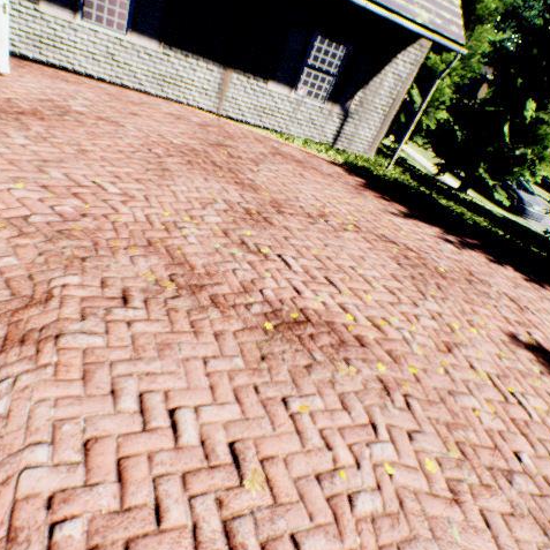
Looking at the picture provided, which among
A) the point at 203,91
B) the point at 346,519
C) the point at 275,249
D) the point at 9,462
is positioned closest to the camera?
the point at 9,462

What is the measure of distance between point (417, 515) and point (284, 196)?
4.73 meters

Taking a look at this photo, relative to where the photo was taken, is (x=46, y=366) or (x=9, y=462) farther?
(x=46, y=366)

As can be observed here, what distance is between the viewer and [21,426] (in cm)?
223

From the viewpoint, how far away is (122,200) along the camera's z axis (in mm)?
4564

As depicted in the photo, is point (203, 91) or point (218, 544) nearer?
point (218, 544)

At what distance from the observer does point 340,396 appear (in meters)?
3.15

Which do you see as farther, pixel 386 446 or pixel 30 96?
pixel 30 96

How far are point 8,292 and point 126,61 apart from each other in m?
7.10

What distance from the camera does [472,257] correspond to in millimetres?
6781

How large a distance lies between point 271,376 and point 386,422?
3.24 ft

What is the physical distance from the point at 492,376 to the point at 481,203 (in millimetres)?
11909

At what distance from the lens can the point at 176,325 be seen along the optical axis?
321 centimetres

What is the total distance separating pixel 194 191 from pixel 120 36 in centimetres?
504

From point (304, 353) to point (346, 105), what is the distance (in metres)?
8.37

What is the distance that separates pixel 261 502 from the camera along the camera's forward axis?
2.32 m

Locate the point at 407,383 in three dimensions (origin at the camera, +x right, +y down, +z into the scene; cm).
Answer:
(121, 97, 351)

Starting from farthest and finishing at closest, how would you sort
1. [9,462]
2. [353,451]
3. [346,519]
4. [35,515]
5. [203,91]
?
[203,91]
[353,451]
[346,519]
[9,462]
[35,515]

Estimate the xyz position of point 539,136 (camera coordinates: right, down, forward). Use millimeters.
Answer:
(9124, -4820, 12464)

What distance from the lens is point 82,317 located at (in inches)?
117

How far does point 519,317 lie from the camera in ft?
18.1

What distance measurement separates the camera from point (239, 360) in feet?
10.2

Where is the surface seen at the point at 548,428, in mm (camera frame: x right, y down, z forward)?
(2673, 1476, 3815)
